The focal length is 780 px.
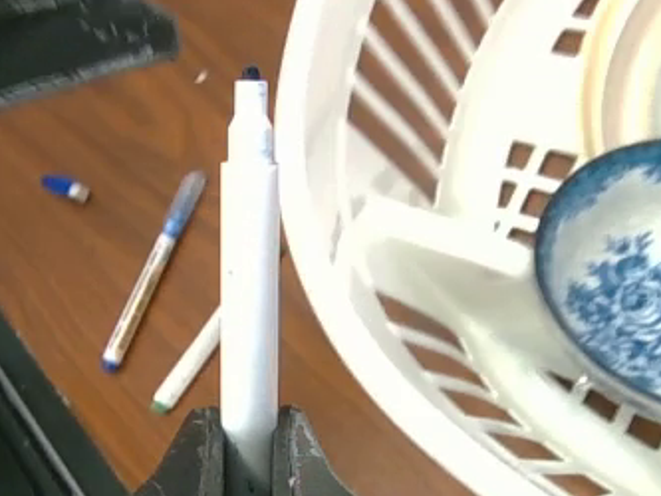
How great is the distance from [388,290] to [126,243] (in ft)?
0.847

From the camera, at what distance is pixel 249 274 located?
0.120 m

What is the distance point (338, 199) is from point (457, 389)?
0.271 feet

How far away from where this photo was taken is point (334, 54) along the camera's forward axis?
31.1cm

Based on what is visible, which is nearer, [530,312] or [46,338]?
[530,312]

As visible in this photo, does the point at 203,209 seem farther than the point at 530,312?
Yes

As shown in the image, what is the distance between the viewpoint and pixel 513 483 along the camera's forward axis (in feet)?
0.713

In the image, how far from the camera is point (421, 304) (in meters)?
0.334

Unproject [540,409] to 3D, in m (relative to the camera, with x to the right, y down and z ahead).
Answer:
(0.098, 0.076, 0.370)

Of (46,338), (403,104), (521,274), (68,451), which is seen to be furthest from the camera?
(46,338)

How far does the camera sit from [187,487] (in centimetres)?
10.1

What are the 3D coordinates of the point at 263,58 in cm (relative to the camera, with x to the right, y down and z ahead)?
(-4.4, -12.0, 51.2)

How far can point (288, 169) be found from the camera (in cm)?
28.1

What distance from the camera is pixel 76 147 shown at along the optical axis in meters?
0.556

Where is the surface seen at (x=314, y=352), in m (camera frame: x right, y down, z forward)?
(-0.009, 0.058, 0.432)

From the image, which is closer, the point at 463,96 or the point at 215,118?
the point at 463,96

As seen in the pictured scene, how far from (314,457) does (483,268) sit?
202mm

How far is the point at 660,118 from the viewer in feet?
1.187

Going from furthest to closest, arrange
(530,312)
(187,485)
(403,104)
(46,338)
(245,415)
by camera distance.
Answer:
1. (46,338)
2. (403,104)
3. (530,312)
4. (245,415)
5. (187,485)

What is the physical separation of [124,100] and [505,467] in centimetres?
41.8

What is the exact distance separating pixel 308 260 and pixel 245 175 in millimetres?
149

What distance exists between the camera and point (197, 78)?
1.736 feet

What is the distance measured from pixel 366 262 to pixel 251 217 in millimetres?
179
